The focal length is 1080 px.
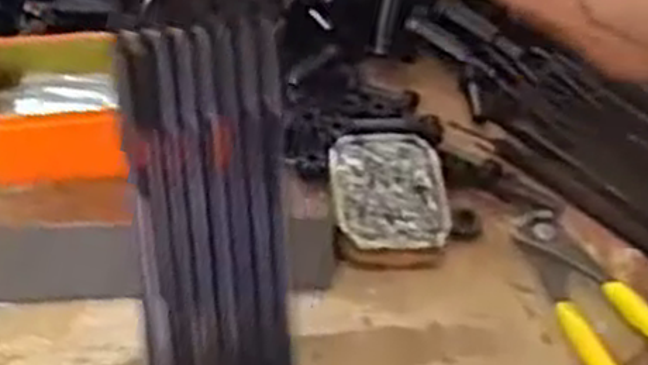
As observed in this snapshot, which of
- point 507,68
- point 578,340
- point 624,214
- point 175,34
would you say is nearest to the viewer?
point 175,34

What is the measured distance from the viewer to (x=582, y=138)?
63.6cm

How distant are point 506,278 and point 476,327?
3.8 centimetres

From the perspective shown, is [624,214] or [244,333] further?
[624,214]

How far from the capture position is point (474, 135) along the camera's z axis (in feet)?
2.146

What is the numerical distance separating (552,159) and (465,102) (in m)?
0.070

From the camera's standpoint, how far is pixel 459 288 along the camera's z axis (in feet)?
1.877

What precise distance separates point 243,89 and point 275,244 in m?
0.036

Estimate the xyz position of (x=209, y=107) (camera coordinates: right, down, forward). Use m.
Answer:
(-0.025, -0.016, 0.239)

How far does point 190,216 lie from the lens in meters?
0.240

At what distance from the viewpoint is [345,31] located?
69.5 centimetres

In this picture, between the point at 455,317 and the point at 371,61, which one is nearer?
the point at 455,317

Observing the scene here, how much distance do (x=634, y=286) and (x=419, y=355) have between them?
0.420 feet

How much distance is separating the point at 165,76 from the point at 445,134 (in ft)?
1.429

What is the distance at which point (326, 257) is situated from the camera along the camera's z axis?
574 millimetres

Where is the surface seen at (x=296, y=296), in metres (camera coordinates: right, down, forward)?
(-0.014, 0.059, 0.558)

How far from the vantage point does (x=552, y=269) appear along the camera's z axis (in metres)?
0.583

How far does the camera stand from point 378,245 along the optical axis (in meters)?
0.563

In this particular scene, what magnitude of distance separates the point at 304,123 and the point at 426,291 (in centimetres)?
12.5

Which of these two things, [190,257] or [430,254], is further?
[430,254]

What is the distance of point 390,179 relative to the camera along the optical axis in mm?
601

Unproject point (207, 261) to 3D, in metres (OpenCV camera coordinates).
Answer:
(-0.026, 0.018, 0.243)

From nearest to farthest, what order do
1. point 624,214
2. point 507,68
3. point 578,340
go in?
1. point 578,340
2. point 624,214
3. point 507,68
